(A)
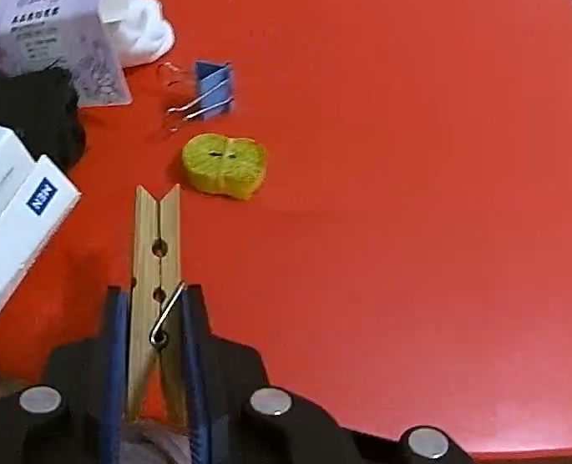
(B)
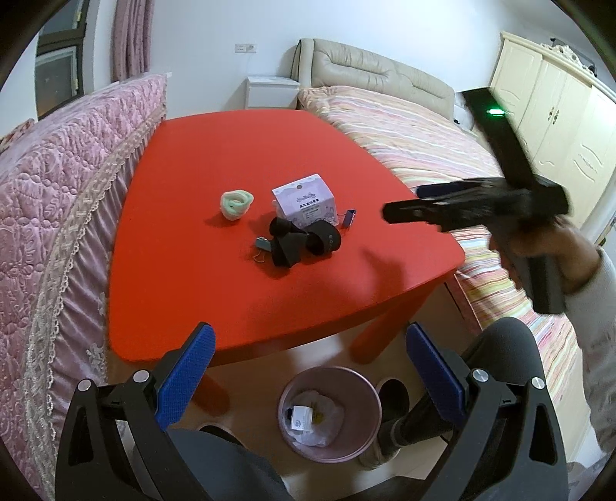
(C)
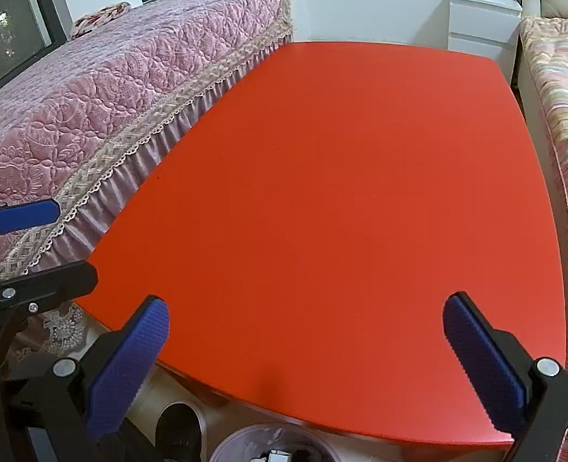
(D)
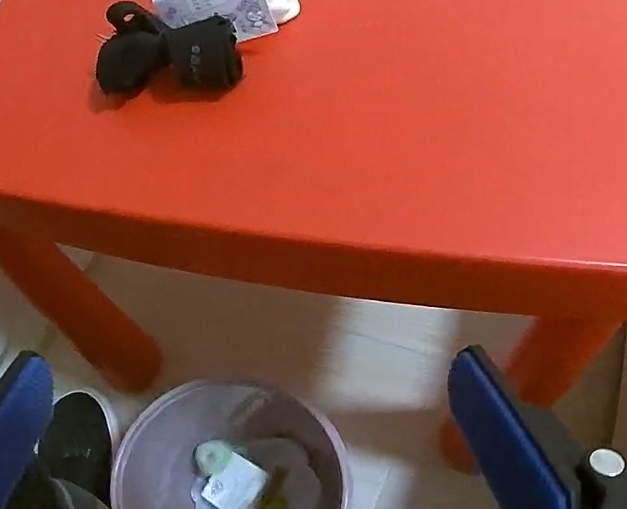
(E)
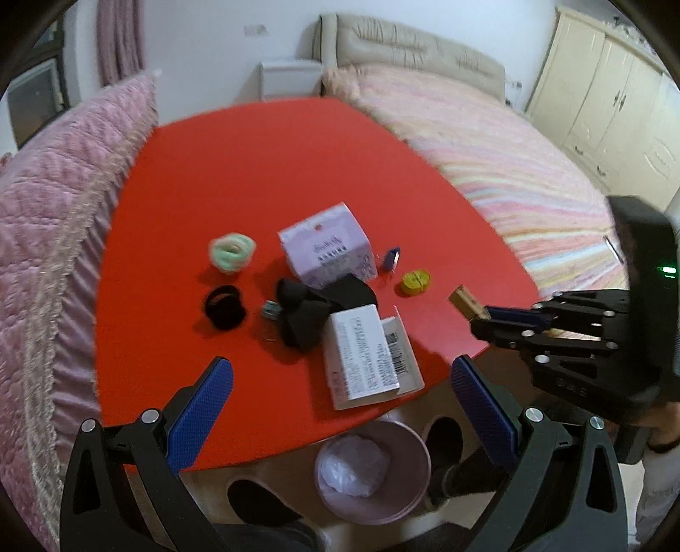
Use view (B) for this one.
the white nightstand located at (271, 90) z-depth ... 51 in
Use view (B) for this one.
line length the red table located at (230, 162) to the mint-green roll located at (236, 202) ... 7 in
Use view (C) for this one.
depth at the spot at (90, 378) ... 3 in
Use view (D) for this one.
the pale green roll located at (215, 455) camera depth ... 22 in
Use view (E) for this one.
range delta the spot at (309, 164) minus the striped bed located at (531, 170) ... -14 in
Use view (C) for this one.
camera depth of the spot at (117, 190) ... 18 in
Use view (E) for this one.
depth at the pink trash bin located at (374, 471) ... 20 in
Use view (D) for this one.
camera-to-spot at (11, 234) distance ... 15 in
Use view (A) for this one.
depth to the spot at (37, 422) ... 3 in
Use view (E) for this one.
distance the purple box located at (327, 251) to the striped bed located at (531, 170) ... 39 in
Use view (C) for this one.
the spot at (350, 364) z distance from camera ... 10 in
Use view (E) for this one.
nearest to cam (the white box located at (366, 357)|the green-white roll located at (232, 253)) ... the white box
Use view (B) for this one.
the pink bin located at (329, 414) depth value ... 21 in
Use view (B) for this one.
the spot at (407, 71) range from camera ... 57 in
